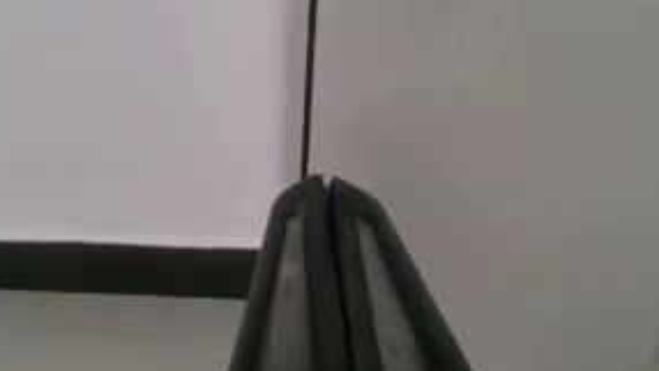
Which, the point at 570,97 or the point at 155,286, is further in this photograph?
the point at 155,286

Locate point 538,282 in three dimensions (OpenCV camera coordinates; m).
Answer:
(0.124, 0.059, 0.461)

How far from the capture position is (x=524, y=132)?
0.394 m

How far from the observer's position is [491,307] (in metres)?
0.472

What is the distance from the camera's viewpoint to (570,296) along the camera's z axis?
47.1 centimetres

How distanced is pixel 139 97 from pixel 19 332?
0.296 meters

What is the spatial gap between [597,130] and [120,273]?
1.835ft

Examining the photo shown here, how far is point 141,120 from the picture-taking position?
70.3 centimetres

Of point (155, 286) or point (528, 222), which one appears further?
point (155, 286)

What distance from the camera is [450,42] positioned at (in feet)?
1.182

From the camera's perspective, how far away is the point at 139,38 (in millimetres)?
652

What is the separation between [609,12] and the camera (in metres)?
0.357

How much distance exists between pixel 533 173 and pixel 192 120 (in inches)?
15.05

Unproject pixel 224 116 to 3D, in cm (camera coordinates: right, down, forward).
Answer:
(-9.9, -6.4, 70.3)

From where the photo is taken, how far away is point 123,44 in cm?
65.6

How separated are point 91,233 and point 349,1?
1.725 ft

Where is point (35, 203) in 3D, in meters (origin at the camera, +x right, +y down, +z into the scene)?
(-0.305, 0.019, 0.756)

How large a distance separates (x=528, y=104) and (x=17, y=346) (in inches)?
23.65

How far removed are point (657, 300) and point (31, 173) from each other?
1.867 ft

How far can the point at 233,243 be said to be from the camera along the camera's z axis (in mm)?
794
